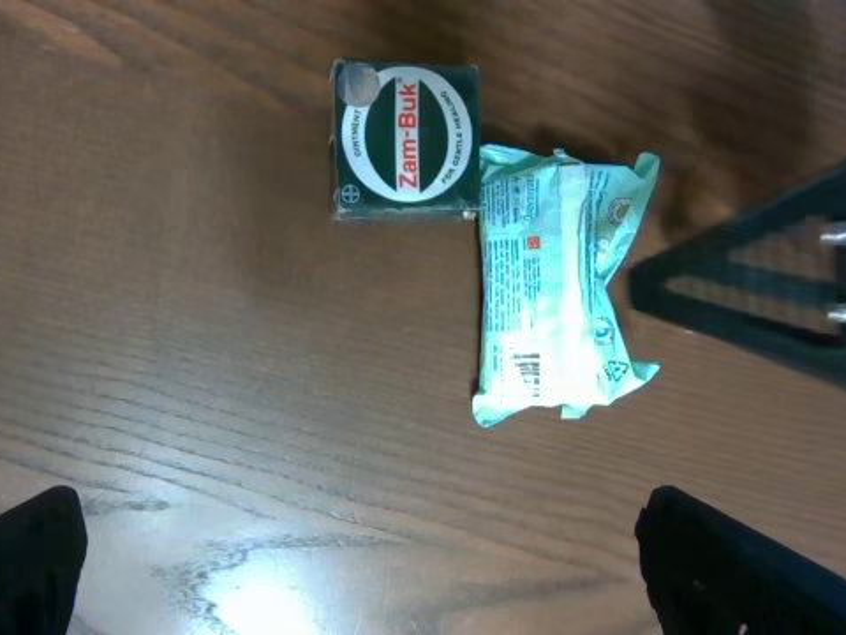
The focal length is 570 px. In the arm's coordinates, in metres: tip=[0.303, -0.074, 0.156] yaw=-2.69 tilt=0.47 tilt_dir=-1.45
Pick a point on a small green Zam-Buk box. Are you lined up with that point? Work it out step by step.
Small green Zam-Buk box: at (408, 104)
Where the gripper would land: (296, 389)
Offset right in the picture ≈ 0.043 m
Offset up in the picture ≈ 0.121 m
Picture right, in the arm's axes = (cos(yaw), sin(yaw)) = (cos(-2.69), sin(-2.69)) = (-0.900, -0.436)
Picture up, in the arm's axes = (-sin(yaw), cos(yaw)) = (0.436, -0.900)
Move = offset right × picture right + offset up × picture up = 0.043 × (-0.900, -0.436) + 0.121 × (0.436, -0.900) = (0.014, -0.128) m
Target = tip + move = (0.303, -0.074) + (0.014, -0.128) = (0.317, -0.202) m
Distance to move = √(0.014² + (-0.128)²) = 0.129 m
Lined up (within 0.02 m)? 0.129 ≥ 0.02, so no
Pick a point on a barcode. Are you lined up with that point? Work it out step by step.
Barcode: at (524, 360)
Where the gripper would land: (296, 389)
Offset right in the picture ≈ 0.094 m
Offset up in the picture ≈ 0.015 m
Picture right, in the arm's axes = (cos(yaw), sin(yaw)) = (cos(-2.69), sin(-2.69)) = (-0.900, -0.436)
Picture up, in the arm's axes = (-sin(yaw), cos(yaw)) = (0.436, -0.900)
Move = offset right × picture right + offset up × picture up = 0.094 × (-0.900, -0.436) + 0.015 × (0.436, -0.900) = (-0.078, -0.054) m
Target = tip + move = (0.303, -0.074) + (-0.078, -0.054) = (0.225, -0.128) m
Distance to move = √((-0.078)² + (-0.054)²) = 0.095 m
Lined up (within 0.02 m)? 0.095 ≥ 0.02, so no
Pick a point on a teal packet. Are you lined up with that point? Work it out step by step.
Teal packet: at (563, 203)
Where the gripper would land: (296, 389)
Offset right in the picture ≈ 0.112 m
Offset up in the picture ≈ 0.082 m
Picture right, in the arm's axes = (cos(yaw), sin(yaw)) = (cos(-2.69), sin(-2.69)) = (-0.900, -0.436)
Picture up, in the arm's axes = (-sin(yaw), cos(yaw)) = (0.436, -0.900)
Move = offset right × picture right + offset up × picture up = 0.112 × (-0.900, -0.436) + 0.082 × (0.436, -0.900) = (-0.065, -0.123) m
Target = tip + move = (0.303, -0.074) + (-0.065, -0.123) = (0.238, -0.197) m
Distance to move = √((-0.065)² + (-0.123)²) = 0.139 m
Lined up (within 0.02 m)? 0.139 ≥ 0.02, so no
